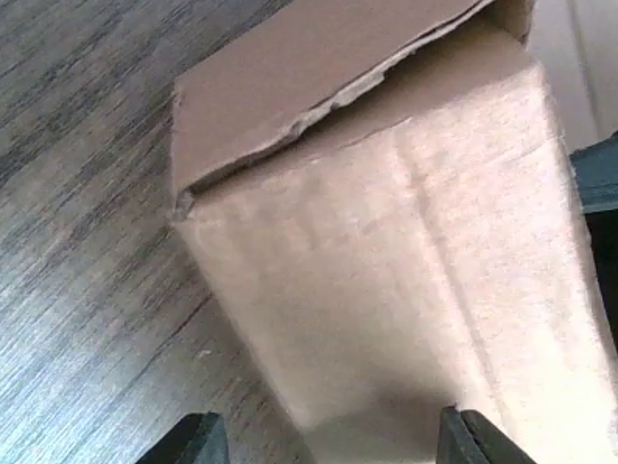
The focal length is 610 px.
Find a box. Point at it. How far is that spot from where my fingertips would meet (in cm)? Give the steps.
Where the fingertips would meet: at (334, 447), depth ~ 9.5 cm
Box: at (380, 223), depth ~ 8.7 cm
Forward = object depth - fingertip depth = 8.7 - 9.5 = -0.8 cm
Right of the fingertips ~ 0.7 cm
Down from the fingertips ~ -3.5 cm
Straight-line distance = sqrt(forward**2 + right**2 + down**2) = sqrt((-0.8)**2 + 0.7**2 + (-3.5)**2) = 3.7 cm
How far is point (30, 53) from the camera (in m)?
0.136
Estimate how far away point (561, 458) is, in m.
0.107
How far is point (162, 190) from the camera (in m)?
0.159
